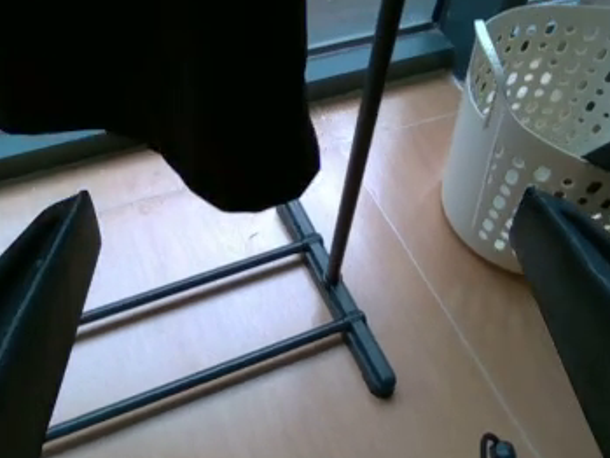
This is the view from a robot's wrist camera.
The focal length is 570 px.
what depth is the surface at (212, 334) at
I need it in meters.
0.927 m.
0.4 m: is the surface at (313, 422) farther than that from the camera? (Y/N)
Y.
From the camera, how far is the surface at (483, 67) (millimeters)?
914 mm.
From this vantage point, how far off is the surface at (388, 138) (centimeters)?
120.4 cm.
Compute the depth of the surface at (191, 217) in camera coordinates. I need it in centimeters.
103.6 cm.
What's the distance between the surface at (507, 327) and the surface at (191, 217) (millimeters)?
593 mm.
